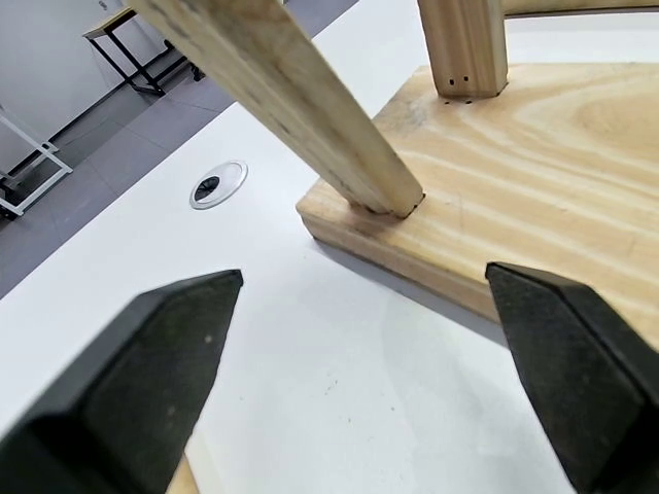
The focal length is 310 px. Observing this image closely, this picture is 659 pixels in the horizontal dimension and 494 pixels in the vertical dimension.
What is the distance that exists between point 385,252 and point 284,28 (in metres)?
0.10

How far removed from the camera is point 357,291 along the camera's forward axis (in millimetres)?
175

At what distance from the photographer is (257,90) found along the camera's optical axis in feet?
0.34

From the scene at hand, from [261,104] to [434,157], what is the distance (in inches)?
4.08

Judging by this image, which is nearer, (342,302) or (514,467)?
(514,467)

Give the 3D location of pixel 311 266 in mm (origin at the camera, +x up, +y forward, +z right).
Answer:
(-1, 198, -18)

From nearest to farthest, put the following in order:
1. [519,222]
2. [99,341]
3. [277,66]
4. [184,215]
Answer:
[99,341], [277,66], [519,222], [184,215]

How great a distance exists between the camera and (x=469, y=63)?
0.18 metres

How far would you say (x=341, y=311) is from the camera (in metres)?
0.17

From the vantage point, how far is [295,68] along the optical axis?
3.89 inches

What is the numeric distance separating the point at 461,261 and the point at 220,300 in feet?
0.32

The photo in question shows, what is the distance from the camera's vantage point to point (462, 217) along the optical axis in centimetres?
14.6

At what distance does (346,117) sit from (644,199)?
0.12 meters

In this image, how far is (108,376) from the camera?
50 mm

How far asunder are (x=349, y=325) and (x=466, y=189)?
0.297ft

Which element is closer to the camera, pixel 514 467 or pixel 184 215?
pixel 514 467

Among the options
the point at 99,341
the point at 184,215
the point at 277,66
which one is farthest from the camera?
the point at 184,215

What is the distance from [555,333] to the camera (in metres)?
0.07

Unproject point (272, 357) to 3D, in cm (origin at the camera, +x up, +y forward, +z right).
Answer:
(-5.1, 17.0, -3.7)

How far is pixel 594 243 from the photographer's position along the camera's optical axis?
0.388ft

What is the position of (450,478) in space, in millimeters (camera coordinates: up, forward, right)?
(-78, 114, 41)

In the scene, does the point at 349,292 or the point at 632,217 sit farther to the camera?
the point at 349,292

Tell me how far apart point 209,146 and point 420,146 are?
0.26 metres
